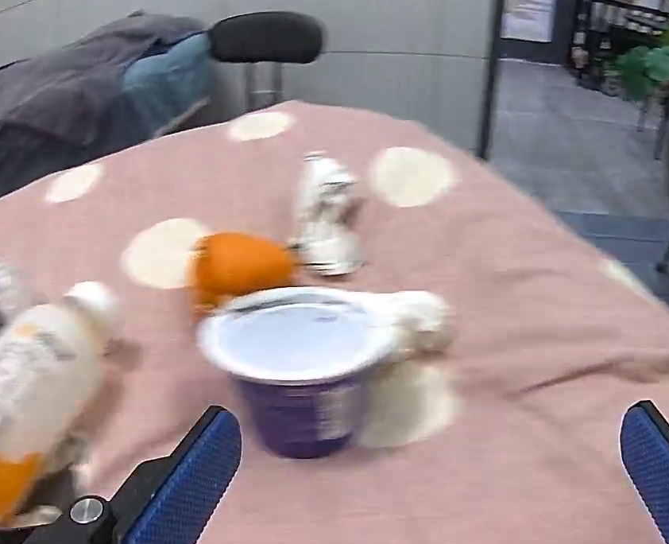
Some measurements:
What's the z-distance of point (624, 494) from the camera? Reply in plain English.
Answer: Point (624, 494) sits 6.3 inches from the camera.
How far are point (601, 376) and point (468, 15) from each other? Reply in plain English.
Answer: The straight-line distance between point (601, 376) and point (468, 15) is 47.4 inches.
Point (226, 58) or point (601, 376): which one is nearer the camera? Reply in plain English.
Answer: From the camera's viewpoint, the closer of point (226, 58) and point (601, 376) is point (601, 376).
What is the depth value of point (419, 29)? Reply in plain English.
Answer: Point (419, 29) appears at a camera distance of 46.7 inches.
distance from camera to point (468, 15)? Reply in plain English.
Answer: From the viewpoint of this photo, point (468, 15) is 44.9 inches away.
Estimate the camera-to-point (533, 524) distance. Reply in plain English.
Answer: Seen from the camera, point (533, 524) lies at a depth of 6.5 inches.
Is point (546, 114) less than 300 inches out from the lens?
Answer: yes
